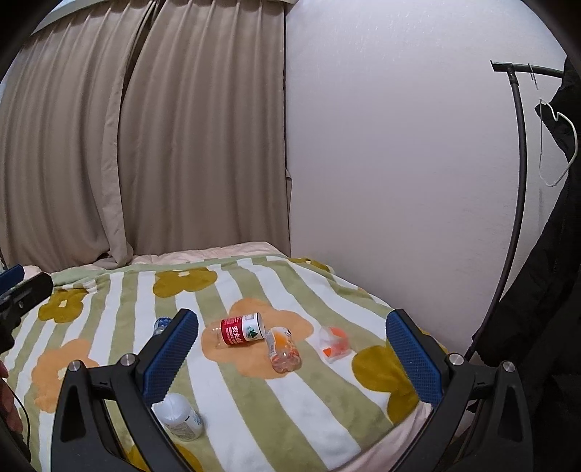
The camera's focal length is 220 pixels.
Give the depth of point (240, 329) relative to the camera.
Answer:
45.9 cm
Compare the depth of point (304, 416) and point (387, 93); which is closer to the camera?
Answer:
point (304, 416)
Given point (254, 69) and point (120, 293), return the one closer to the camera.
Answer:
point (120, 293)
